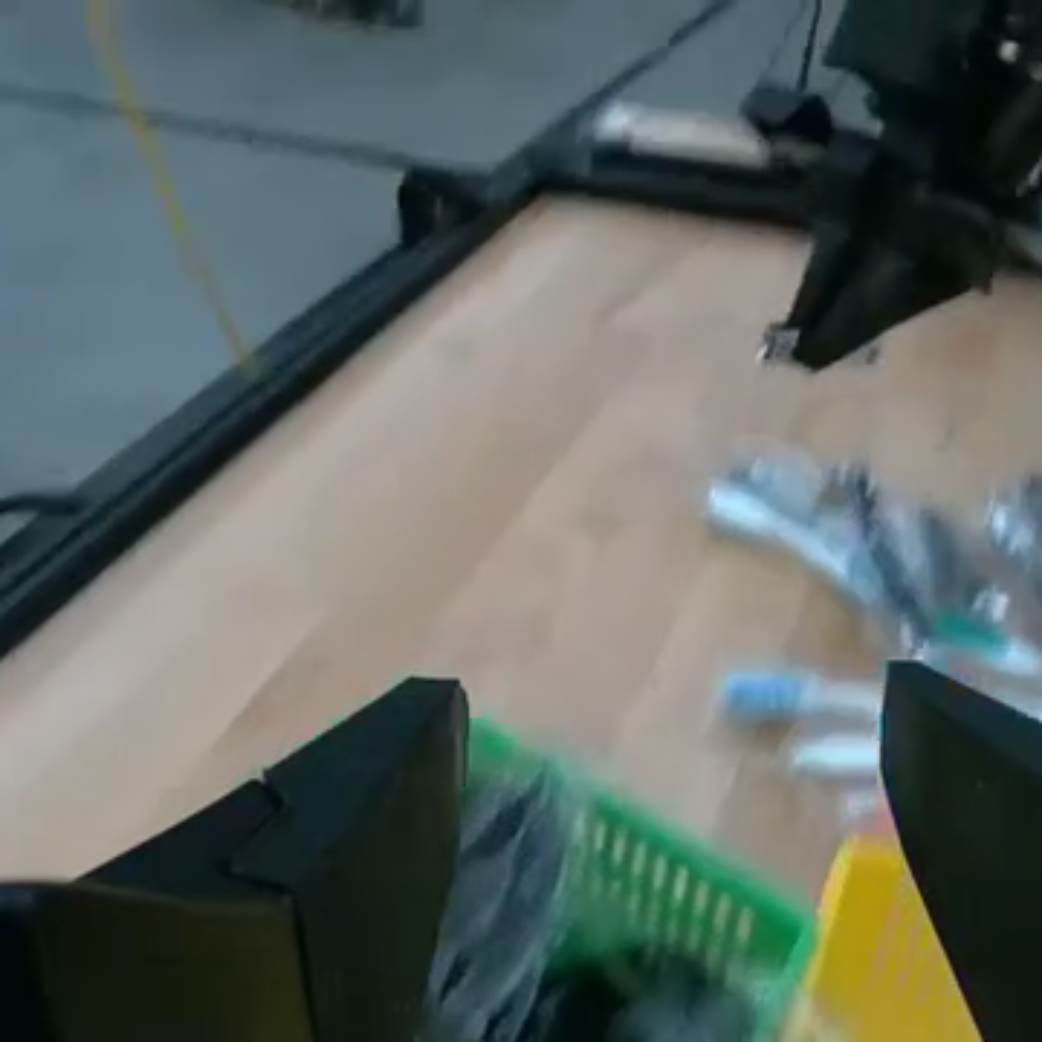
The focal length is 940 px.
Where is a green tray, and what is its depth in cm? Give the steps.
Position in the image: (655, 892)
Edges: (577, 959), (658, 818)
Apparent size = sqrt((658 - 577)^2 + (959 - 818)^2) = 163 px
Actual size: about 4.9 cm
Depth = focal length * actual size / apparent size = 940 * 4.9 / 163 = 28.3 cm
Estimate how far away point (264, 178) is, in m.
2.928
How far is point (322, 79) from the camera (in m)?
3.580
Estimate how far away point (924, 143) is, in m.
0.352
